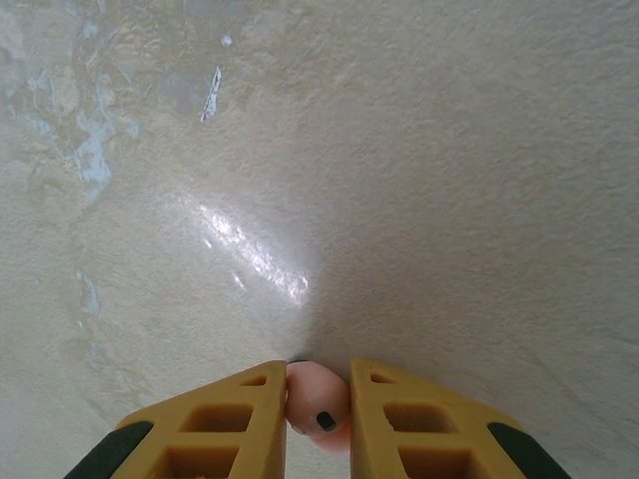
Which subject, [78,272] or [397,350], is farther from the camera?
[78,272]

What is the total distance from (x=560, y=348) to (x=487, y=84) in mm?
53

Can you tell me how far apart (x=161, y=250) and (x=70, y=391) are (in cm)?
7.9

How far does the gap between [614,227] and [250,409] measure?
7.2cm

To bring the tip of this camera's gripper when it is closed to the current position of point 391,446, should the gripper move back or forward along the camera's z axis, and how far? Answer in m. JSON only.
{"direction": "back", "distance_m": 0.036}

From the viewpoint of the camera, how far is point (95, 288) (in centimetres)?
12.2

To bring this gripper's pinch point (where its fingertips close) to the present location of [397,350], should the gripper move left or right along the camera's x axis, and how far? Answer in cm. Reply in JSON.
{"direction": "right", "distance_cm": 1.8}

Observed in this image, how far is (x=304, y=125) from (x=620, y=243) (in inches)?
2.47

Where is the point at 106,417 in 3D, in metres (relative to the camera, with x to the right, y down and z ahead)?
(-0.075, 0.064, 0.139)

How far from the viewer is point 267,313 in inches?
3.94

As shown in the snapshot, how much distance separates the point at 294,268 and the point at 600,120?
2.58 inches

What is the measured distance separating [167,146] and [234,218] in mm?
25

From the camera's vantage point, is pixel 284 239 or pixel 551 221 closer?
pixel 551 221

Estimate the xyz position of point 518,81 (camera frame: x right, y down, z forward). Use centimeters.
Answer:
(3.5, -2.7, 6.7)

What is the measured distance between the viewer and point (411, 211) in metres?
0.080

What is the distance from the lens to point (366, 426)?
64 millimetres

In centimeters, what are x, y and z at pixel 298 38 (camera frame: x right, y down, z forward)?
(-0.4, -4.0, 7.8)

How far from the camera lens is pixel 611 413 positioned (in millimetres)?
76

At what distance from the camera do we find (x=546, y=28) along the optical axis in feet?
0.209

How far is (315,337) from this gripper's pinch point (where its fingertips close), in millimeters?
10

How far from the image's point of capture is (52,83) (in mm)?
105

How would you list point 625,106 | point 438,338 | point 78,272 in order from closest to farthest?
point 625,106 → point 438,338 → point 78,272

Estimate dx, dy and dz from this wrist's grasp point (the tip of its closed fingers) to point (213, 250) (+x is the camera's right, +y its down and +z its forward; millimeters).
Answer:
(-27, -30, 7)

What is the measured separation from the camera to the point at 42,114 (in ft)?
0.359

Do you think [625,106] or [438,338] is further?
[438,338]

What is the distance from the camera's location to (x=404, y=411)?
0.237 ft

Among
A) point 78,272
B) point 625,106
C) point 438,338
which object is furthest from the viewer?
point 78,272
